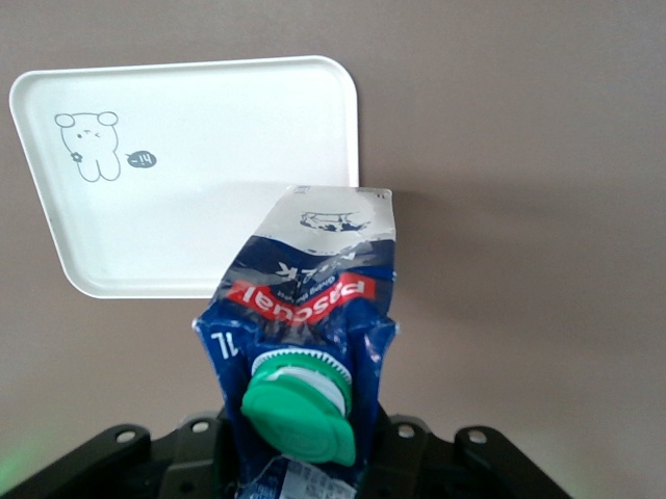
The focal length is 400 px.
Depth reading at the green cap located at <297, 406>?
That's 109 mm.

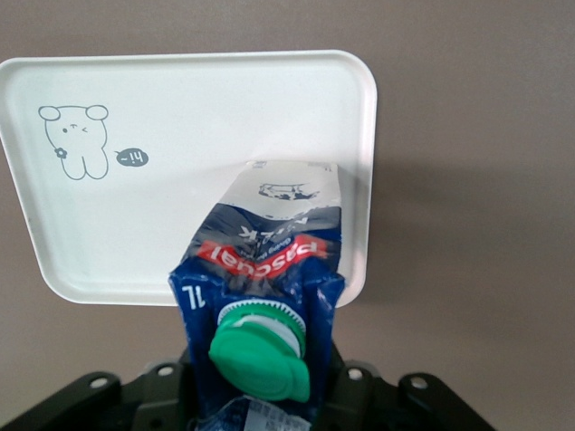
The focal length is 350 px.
Depth reading at the milk located at <261, 270>?
That's 137 mm.

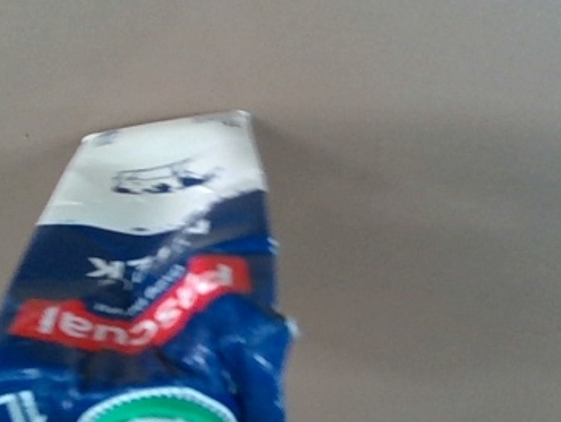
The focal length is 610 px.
Depth reading at the spot at pixel <76, 383>?
That's 102 mm.

